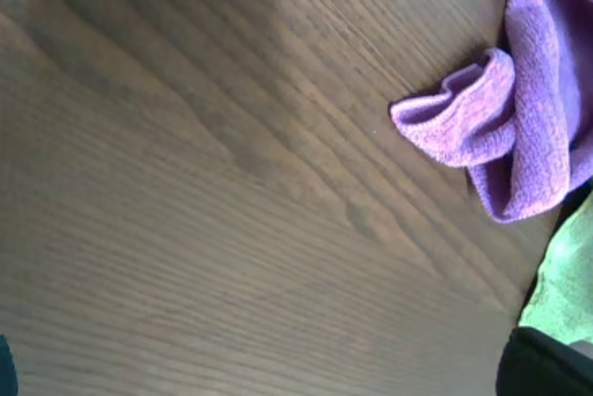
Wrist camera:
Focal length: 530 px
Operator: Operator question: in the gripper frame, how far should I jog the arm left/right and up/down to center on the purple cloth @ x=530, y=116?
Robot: 180 millimetres right and 45 millimetres down.
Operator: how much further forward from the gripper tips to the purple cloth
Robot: ~245 millimetres.
